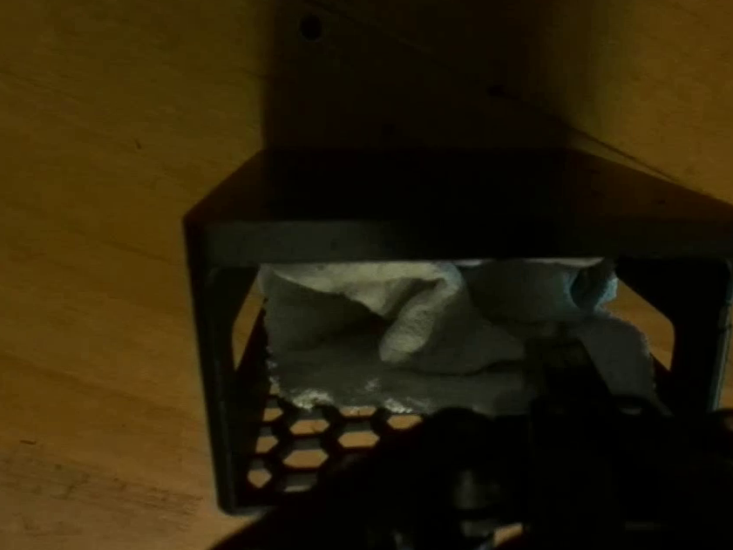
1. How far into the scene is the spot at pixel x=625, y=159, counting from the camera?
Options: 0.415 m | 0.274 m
0.274 m
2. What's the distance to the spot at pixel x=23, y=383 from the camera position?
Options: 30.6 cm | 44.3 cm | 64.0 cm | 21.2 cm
30.6 cm
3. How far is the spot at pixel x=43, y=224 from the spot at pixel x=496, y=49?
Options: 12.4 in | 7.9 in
7.9 in
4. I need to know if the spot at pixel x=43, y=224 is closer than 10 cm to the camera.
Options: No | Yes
No
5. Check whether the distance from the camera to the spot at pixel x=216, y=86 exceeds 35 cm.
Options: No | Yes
No
